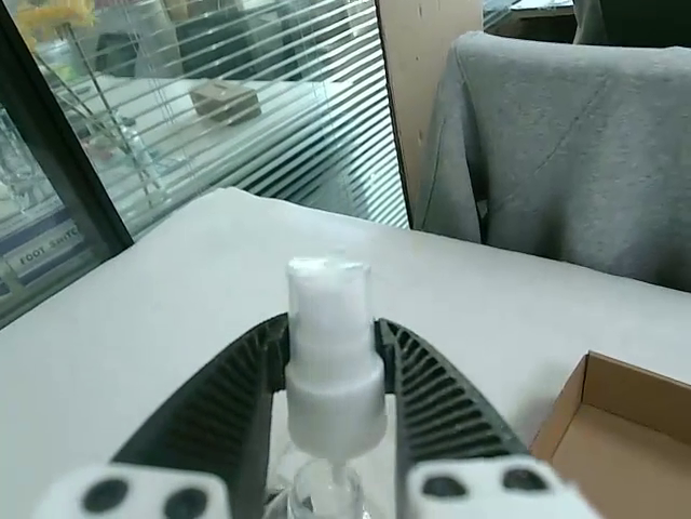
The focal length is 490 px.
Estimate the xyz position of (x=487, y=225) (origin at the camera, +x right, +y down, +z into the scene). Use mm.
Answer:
(173, -33, 576)

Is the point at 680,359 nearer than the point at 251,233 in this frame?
Yes

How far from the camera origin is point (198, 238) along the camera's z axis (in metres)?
0.650

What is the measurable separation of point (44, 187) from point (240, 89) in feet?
1.022

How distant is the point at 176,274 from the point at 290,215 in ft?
0.546

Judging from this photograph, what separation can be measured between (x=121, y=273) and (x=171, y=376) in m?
0.220

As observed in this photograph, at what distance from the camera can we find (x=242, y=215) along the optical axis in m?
0.679

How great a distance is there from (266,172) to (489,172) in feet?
1.330

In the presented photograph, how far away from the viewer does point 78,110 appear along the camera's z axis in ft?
1.872

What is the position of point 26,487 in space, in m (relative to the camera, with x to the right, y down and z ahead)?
(-0.252, 0.188, 0.392)

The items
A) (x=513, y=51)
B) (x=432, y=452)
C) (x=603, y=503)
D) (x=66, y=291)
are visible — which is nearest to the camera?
(x=432, y=452)

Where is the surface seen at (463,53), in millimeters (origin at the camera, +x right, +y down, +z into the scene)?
(119, -193, 474)

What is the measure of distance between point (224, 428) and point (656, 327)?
0.422m

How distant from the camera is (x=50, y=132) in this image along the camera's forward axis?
53.6 cm

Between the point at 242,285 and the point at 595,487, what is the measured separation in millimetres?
380

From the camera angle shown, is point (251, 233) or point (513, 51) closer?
point (513, 51)

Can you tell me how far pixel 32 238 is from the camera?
22.09 inches

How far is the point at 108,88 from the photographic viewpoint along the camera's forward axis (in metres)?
0.589

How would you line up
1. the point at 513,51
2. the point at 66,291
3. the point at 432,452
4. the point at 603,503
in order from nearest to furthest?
the point at 432,452 < the point at 603,503 < the point at 513,51 < the point at 66,291

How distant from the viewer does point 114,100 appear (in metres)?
0.598

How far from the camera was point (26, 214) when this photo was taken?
54.9cm

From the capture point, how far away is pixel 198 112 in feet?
2.271

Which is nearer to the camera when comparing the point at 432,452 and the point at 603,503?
the point at 432,452
